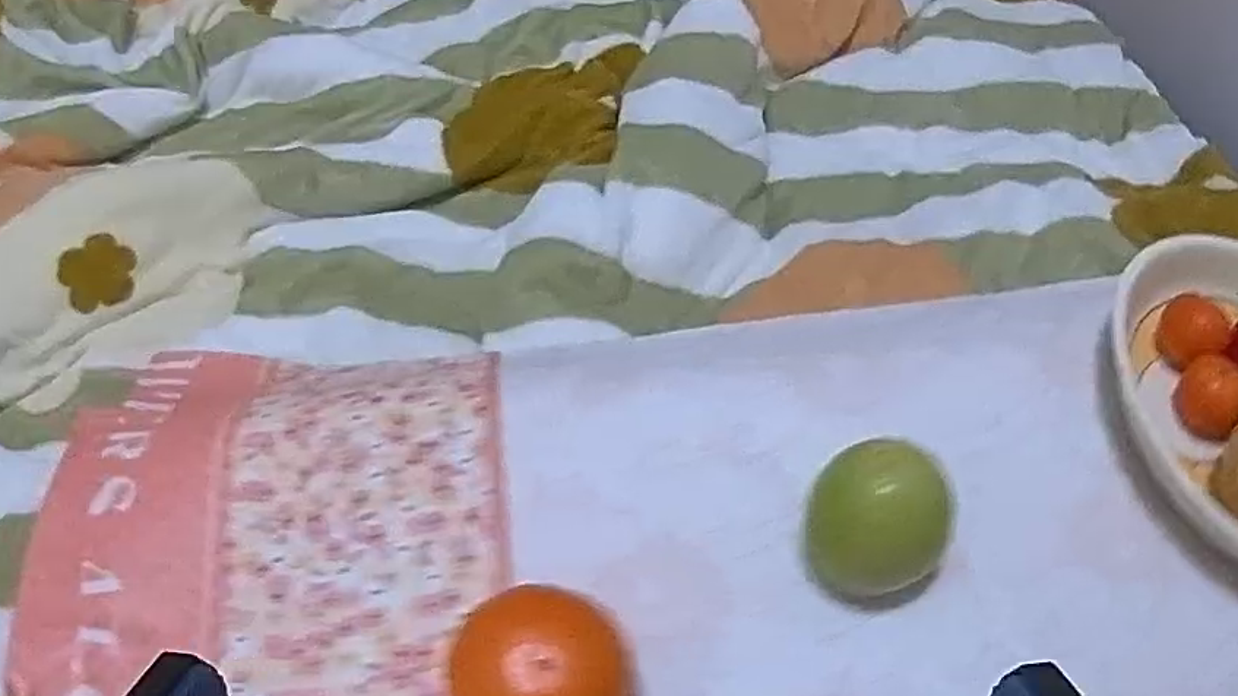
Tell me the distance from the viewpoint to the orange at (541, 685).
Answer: 9.7 in.
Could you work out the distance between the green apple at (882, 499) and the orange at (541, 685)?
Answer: 4.9 in.
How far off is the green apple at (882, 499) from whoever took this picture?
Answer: 11.2 in.
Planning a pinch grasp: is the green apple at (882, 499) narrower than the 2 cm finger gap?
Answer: No.
